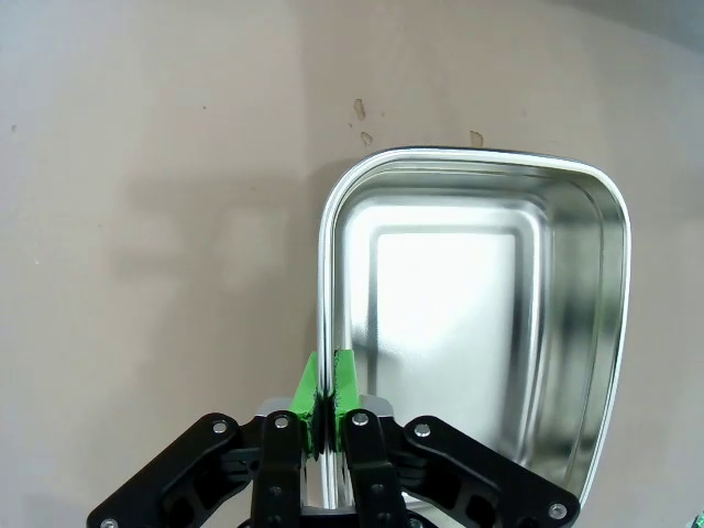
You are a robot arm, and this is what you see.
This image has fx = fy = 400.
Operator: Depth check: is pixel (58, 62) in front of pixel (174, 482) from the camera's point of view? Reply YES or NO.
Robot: NO
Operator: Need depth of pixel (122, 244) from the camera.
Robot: ~16.7 cm
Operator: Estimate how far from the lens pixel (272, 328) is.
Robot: ~18.1 cm
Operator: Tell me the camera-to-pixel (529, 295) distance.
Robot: ~19.0 cm
